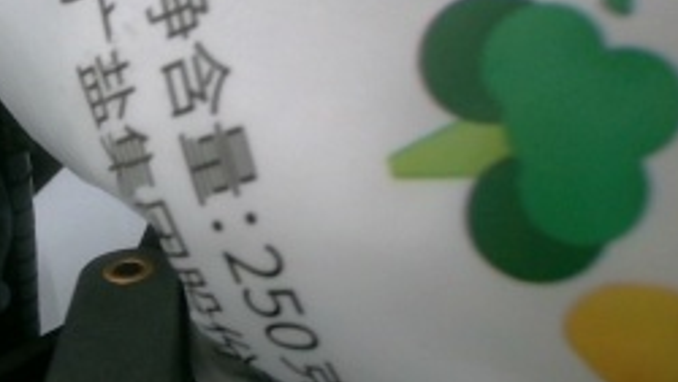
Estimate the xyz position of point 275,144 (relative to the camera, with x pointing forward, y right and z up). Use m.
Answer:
(0.063, -0.007, 0.005)

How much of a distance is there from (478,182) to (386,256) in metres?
0.01

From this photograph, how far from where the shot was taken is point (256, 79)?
0.203 ft

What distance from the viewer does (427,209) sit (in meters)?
0.06

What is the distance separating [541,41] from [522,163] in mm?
11

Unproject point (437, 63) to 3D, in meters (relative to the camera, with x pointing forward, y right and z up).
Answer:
(0.055, 0.009, 0.012)

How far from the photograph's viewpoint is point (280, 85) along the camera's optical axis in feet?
0.20

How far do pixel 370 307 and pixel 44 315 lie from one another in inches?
11.80

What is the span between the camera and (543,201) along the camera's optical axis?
0.182 ft

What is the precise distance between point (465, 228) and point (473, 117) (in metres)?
0.01

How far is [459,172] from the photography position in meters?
0.06

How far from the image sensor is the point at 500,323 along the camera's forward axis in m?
0.06

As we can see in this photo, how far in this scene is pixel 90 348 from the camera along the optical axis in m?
0.07

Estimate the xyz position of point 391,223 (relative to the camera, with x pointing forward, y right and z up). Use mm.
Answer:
(60, 5, -3)

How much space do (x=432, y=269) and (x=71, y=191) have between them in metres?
0.37

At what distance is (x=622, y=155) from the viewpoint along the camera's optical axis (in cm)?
5.2

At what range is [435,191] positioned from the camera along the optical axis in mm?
58
